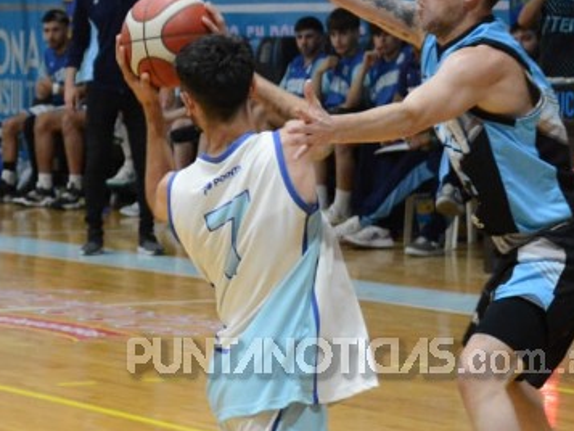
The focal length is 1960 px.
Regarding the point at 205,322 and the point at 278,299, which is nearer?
the point at 278,299

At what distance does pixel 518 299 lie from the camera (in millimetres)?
5717

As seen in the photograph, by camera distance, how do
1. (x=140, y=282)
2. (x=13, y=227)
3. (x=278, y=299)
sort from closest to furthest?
1. (x=278, y=299)
2. (x=140, y=282)
3. (x=13, y=227)

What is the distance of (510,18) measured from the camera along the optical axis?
607 inches

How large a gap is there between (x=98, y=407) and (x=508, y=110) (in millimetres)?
3581

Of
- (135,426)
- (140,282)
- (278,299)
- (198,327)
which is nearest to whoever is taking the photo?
(278,299)

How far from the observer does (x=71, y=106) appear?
15527 mm

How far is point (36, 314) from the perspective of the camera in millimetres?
11630

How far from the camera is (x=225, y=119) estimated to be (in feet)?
18.0

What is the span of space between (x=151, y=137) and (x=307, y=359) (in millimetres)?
851

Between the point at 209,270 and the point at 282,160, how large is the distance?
1.37 ft

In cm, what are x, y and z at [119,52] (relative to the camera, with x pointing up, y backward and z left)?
(51, -614, 52)

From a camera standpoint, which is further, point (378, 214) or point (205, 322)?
point (378, 214)

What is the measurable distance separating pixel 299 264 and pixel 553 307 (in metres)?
0.80

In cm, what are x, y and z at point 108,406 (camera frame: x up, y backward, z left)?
(-85, -873, 79)

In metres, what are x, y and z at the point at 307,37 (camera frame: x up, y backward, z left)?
(1.46, -16.05, -0.17)

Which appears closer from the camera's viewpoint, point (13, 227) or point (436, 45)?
point (436, 45)

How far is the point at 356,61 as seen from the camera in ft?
51.1

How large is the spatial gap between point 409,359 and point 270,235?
4.71 m

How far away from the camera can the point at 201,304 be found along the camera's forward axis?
1199 cm

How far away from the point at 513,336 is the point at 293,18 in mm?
12266

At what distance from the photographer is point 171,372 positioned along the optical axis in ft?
31.9

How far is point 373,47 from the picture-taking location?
15.8 meters
